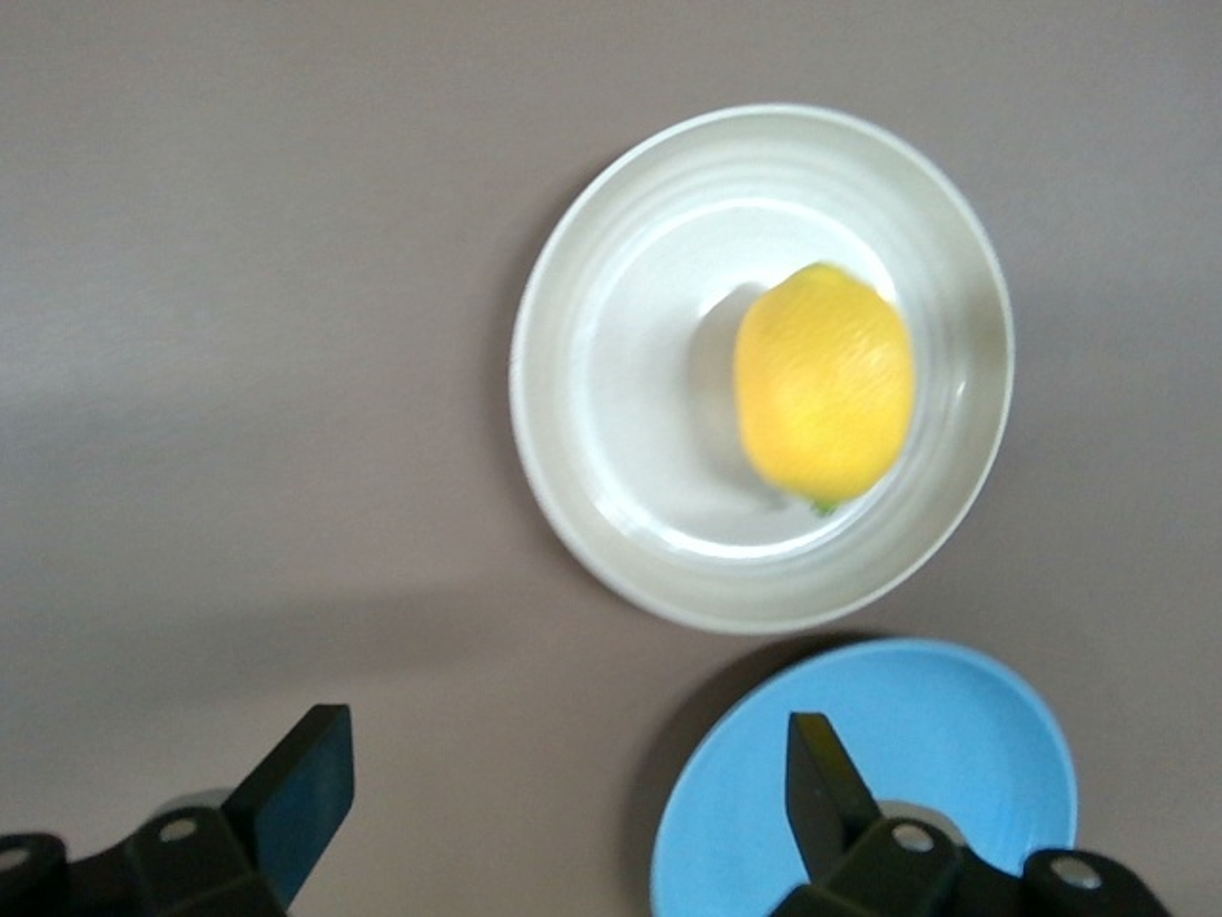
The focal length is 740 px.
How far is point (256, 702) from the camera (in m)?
0.291
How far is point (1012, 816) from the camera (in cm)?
34.7
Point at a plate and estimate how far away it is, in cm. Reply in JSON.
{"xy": [739, 195], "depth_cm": 28.5}
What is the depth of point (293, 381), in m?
0.275
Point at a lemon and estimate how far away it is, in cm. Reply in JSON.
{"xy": [825, 373], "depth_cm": 23.8}
